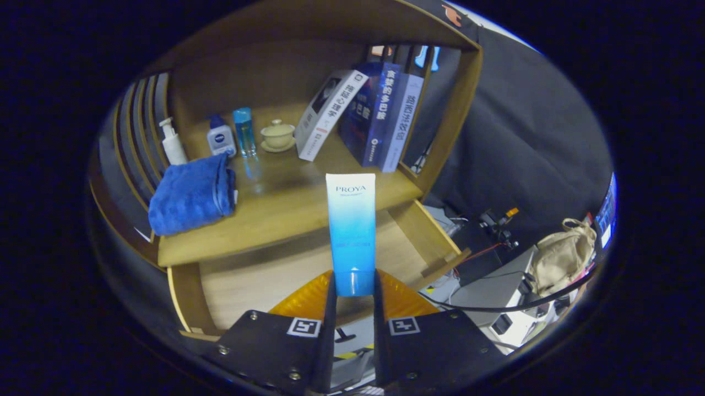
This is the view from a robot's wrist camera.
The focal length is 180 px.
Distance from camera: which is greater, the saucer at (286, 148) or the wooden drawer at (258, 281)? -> the saucer
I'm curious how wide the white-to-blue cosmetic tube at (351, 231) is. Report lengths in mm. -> 35 mm
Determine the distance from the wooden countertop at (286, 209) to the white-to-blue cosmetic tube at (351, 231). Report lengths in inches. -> 6.9 in
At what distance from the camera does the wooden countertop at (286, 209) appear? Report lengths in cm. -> 27.4 cm
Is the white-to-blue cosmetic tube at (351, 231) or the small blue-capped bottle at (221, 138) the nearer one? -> the white-to-blue cosmetic tube
